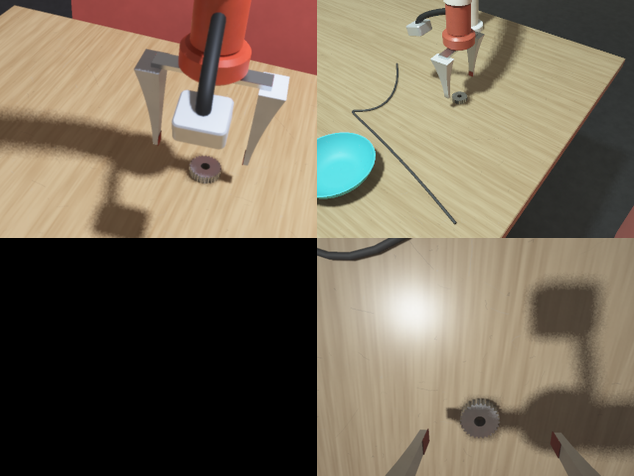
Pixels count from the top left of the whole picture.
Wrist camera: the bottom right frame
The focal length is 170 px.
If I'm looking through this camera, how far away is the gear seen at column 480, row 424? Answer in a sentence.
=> The range from the camera to the gear seen at column 480, row 424 is 167 mm.
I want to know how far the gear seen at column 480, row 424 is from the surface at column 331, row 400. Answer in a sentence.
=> The direct distance between the gear seen at column 480, row 424 and the surface at column 331, row 400 works out to 155 mm.
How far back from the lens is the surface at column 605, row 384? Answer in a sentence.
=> The distance from the camera to the surface at column 605, row 384 is 162 mm.
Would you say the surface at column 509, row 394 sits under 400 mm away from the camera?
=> Yes
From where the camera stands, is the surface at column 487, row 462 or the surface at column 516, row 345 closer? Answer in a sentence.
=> Checking the surface at column 487, row 462 against the surface at column 516, row 345, the one with less depth is the surface at column 516, row 345.
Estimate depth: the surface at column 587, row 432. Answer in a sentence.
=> The image puts the surface at column 587, row 432 at a depth of 176 mm.
